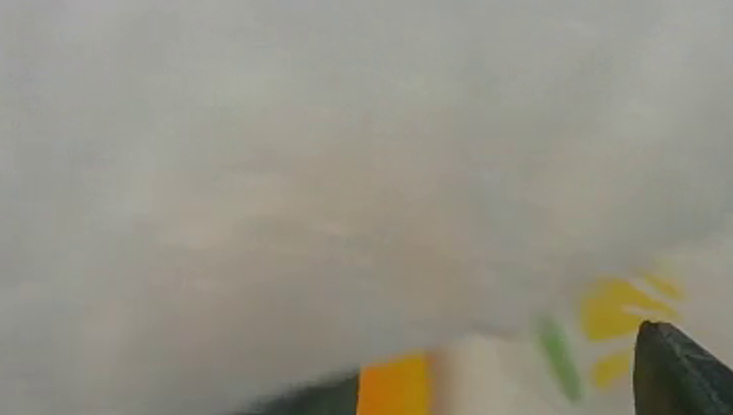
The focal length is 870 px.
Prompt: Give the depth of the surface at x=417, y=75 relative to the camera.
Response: 30.0 cm

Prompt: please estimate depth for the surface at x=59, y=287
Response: 34.4 cm

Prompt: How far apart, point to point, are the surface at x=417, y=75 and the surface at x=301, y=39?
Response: 4.7 cm

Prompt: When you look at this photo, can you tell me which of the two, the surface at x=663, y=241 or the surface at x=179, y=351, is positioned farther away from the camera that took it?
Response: the surface at x=179, y=351

